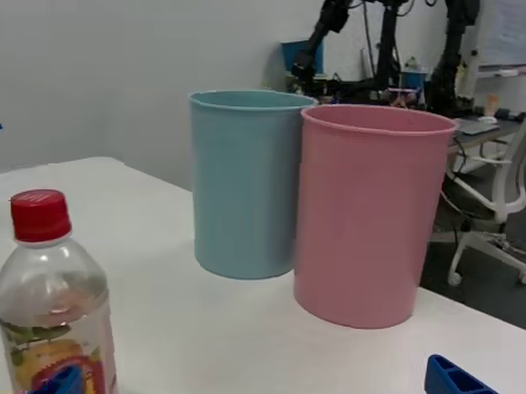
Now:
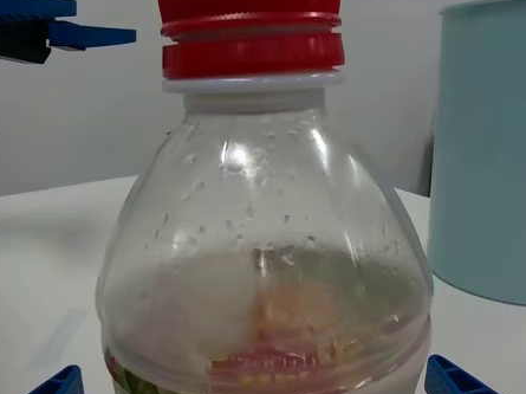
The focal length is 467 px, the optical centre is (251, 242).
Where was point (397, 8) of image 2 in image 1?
[211, 17]
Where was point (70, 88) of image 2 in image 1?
out of view
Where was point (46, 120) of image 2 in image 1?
out of view
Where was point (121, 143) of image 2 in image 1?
out of view
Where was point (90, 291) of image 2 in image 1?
out of view
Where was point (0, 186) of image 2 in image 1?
out of view
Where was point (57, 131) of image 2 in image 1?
out of view
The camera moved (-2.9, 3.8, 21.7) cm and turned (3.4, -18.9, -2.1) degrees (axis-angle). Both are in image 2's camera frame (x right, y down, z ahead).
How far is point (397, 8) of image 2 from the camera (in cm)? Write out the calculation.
In image 1: (211, 17)
Lens distortion: small
With the camera's turn undone = (211, 17) rotated by (-3.4, 18.9, 2.1) degrees = (374, 46)
Shift in y = 46 - 8 = 38 px
Pixels from centre = 46 - 242 = -196 px
Depth = (focal length · move down - pixels from centre · move ahead) / shift = (467 · 3.8 - (-196) · 21.7) / 38 = (1774.6 - (-4253.2)) / 38 = 6027.8 / 38 = 158.6 cm
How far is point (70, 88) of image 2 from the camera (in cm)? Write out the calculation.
In image 1: out of view, so can't triangulate
Depth ≈ 119.5 cm
